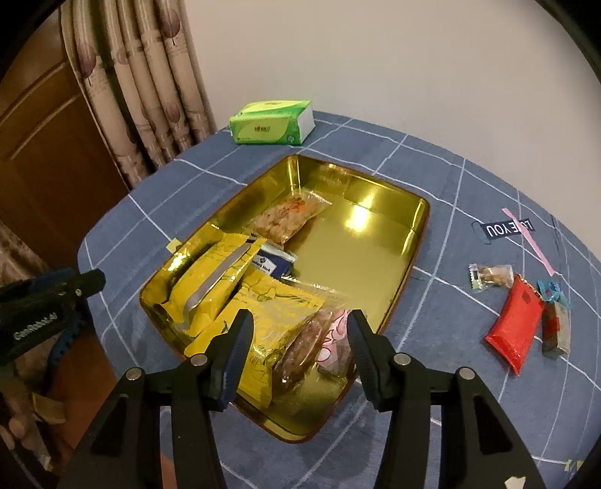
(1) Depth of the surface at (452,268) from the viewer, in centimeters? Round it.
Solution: about 21 centimeters
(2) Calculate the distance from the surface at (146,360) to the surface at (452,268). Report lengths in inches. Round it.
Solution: about 13 inches
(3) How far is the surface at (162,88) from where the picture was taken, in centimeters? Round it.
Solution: about 54 centimeters
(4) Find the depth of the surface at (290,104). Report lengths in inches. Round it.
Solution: about 14 inches
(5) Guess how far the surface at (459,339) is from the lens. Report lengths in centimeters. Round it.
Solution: about 16 centimeters
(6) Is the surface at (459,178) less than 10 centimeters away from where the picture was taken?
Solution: no
